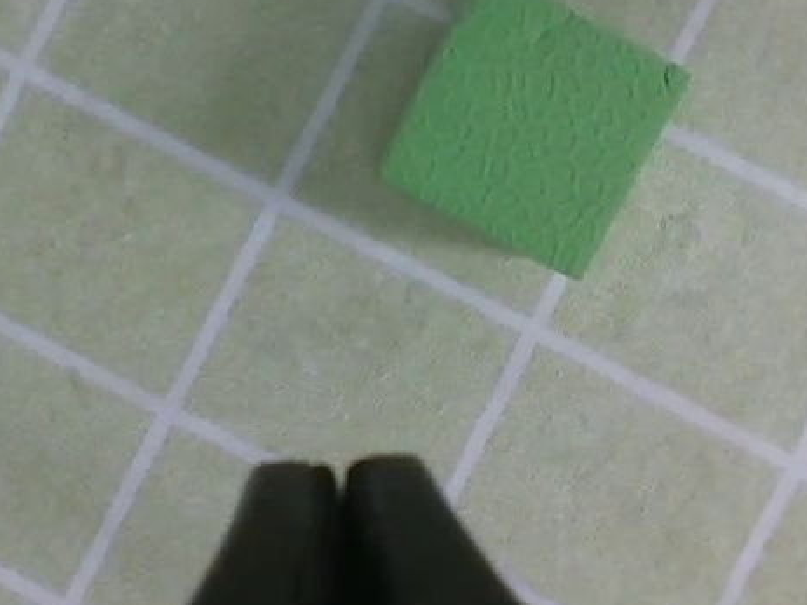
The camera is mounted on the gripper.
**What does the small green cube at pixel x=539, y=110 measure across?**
3.4cm.

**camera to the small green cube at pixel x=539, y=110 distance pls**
23.2cm.

